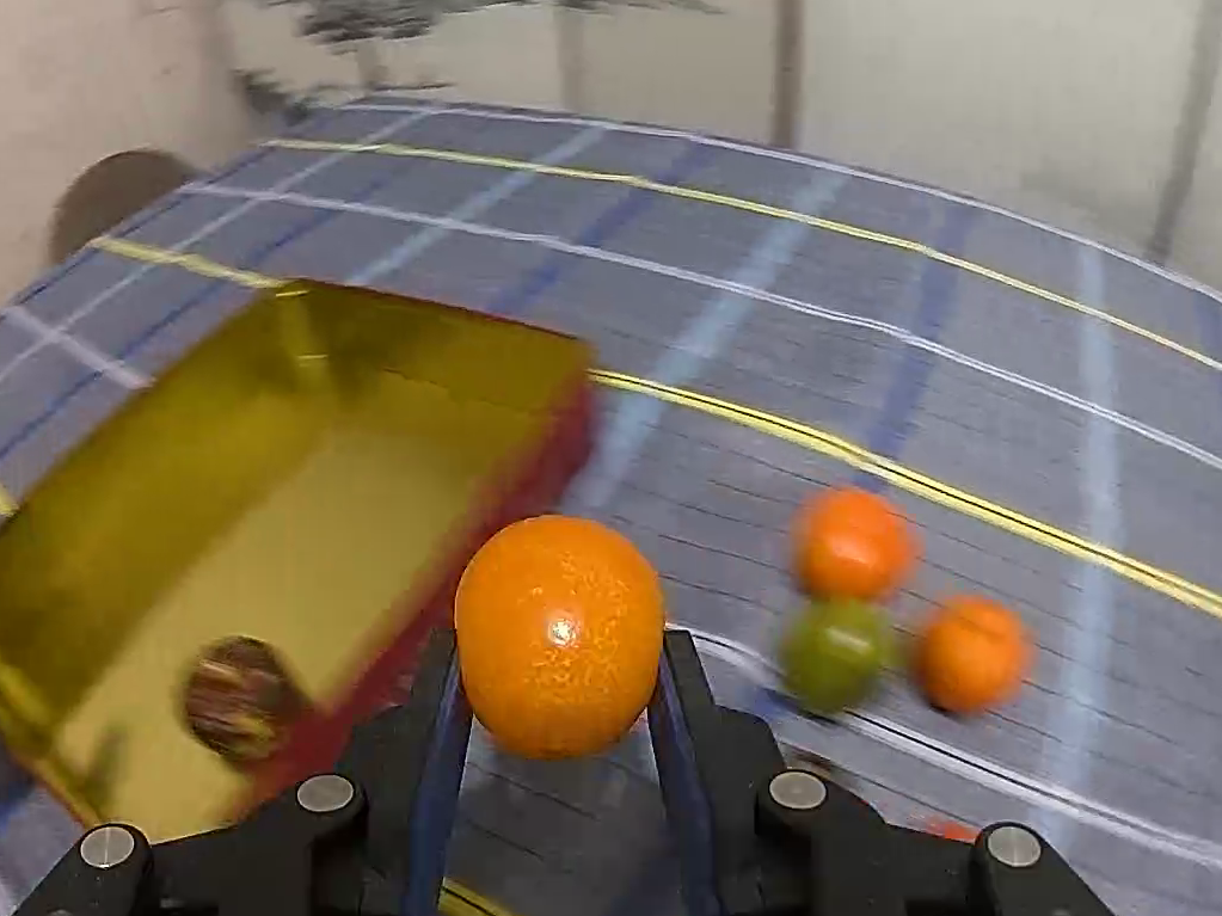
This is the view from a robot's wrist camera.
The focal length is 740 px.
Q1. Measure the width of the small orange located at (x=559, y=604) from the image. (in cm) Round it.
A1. roughly 3 cm

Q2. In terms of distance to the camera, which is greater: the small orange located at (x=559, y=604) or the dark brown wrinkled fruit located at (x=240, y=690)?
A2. the dark brown wrinkled fruit

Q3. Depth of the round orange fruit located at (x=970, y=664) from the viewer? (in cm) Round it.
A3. roughly 19 cm

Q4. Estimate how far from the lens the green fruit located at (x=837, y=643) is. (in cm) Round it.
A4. roughly 19 cm

